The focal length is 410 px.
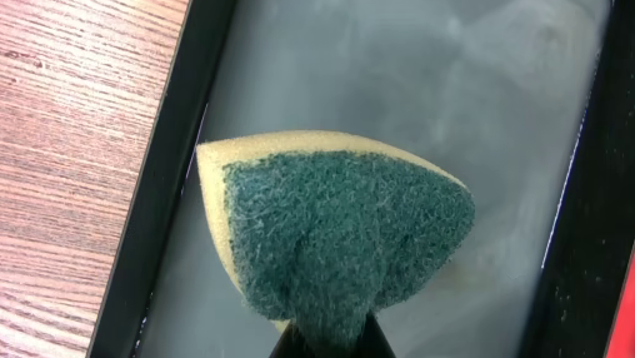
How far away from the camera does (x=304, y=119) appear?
0.176 metres

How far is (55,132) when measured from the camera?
166mm

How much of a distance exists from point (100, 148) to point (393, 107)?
0.124 m

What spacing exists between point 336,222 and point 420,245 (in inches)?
0.75

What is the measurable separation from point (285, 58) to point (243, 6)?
27 millimetres

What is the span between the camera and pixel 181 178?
0.545ft

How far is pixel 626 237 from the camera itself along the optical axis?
157 millimetres

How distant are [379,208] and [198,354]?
0.433 feet

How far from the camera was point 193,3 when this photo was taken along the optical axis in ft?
0.426

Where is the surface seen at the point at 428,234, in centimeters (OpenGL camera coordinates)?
(2.3, -1.1, -8.2)

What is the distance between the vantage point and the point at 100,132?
0.553ft

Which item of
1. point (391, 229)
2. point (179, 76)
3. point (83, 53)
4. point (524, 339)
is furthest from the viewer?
point (524, 339)

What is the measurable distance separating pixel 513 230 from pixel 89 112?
194 millimetres

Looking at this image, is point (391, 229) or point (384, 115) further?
point (384, 115)

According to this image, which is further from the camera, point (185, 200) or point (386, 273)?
point (185, 200)

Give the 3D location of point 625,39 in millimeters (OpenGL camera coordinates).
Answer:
(144, 65, -182)

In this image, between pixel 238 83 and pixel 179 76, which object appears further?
pixel 238 83

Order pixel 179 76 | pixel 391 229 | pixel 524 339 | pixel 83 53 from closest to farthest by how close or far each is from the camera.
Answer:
pixel 391 229 → pixel 179 76 → pixel 83 53 → pixel 524 339

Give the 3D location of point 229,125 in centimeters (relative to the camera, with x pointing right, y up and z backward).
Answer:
(-3.7, 2.2, -17.2)

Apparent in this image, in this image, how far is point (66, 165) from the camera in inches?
6.57

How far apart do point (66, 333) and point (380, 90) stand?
0.546 feet

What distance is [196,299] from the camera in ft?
0.563

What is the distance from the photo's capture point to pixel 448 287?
18.6 centimetres
